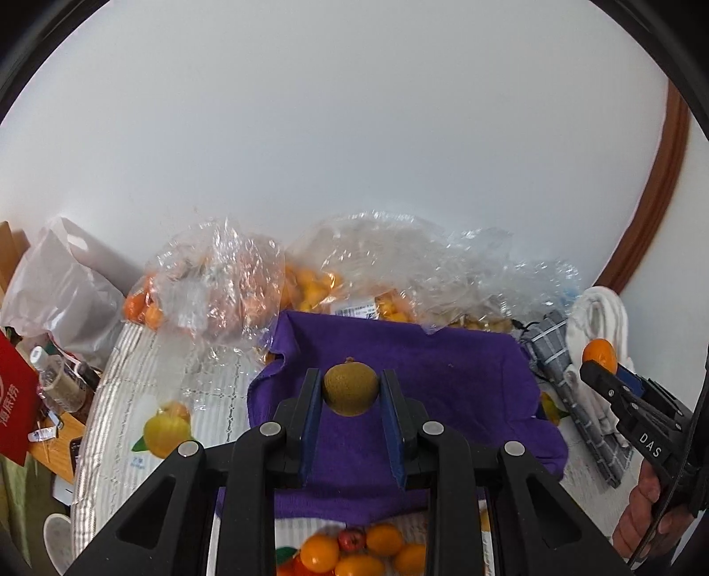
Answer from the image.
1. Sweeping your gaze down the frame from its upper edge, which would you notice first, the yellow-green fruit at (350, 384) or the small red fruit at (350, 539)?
the yellow-green fruit
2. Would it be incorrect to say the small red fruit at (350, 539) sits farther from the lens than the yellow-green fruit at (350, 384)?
no
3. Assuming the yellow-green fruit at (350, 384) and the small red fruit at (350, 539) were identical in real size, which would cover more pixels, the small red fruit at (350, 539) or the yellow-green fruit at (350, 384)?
the yellow-green fruit
